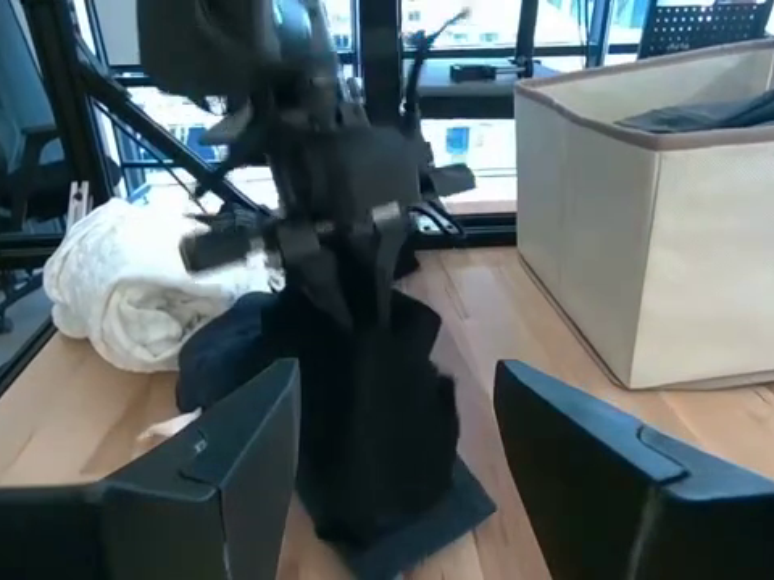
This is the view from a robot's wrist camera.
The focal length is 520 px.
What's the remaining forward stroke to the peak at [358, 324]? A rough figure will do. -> Along where the gripper points, the separation between its tips and the peak at [358, 324] is 19 centimetres.
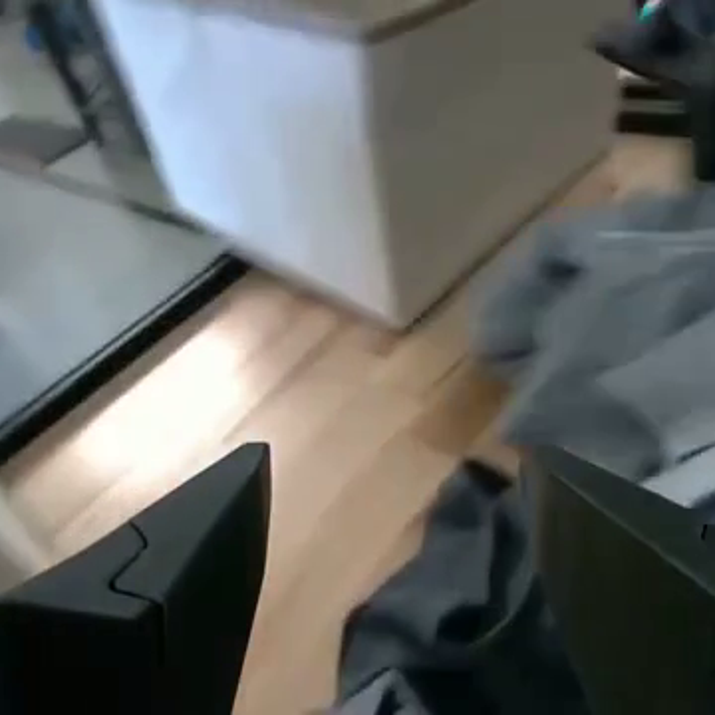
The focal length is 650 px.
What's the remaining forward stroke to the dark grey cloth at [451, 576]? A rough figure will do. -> Along where the gripper points, the separation between its tips and the dark grey cloth at [451, 576] is 14 centimetres.
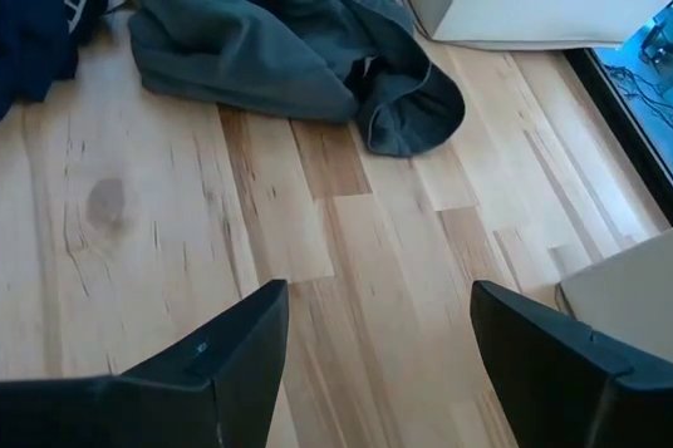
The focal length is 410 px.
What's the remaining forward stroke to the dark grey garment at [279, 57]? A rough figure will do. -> Along where the gripper points, the separation between its tips and the dark grey garment at [279, 57] is 17 centimetres.
